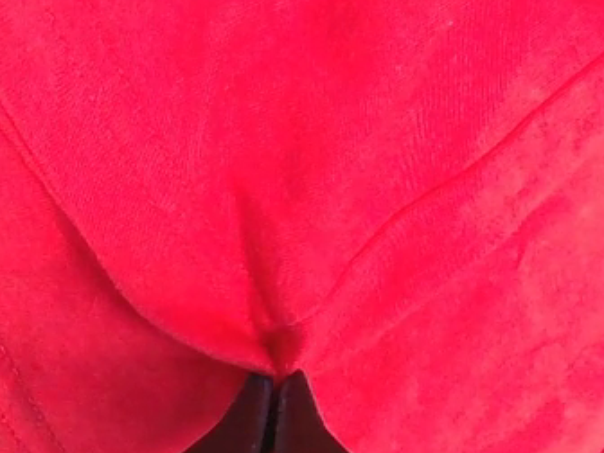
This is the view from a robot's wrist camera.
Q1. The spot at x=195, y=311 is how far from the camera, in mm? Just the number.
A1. 139

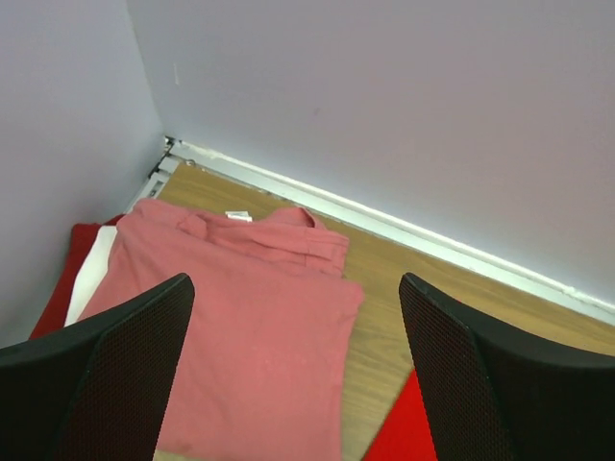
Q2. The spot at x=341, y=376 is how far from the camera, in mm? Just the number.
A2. 385

